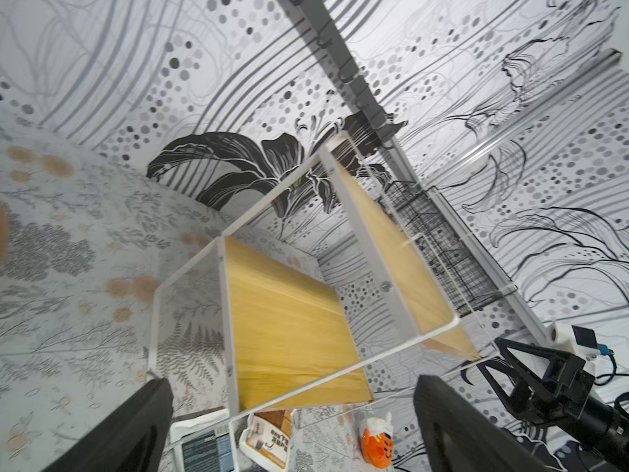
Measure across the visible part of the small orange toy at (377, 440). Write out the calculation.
Actual size: about 6.9 cm
Endpoints: (361, 441), (391, 440)
Size in the image = sqrt((391 - 361)^2 + (441 - 440)^2) = 30 px
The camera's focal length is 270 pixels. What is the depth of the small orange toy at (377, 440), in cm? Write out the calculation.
Depth = focal length * actual size / size in the image = 270 * 6.9 / 30 = 62.1 cm
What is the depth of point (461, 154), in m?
0.831
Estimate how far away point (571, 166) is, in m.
0.680
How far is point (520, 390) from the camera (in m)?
0.412
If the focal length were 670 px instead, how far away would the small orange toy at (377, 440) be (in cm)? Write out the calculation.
Depth = focal length * actual size / size in the image = 670 * 6.9 / 30 = 154.1 cm
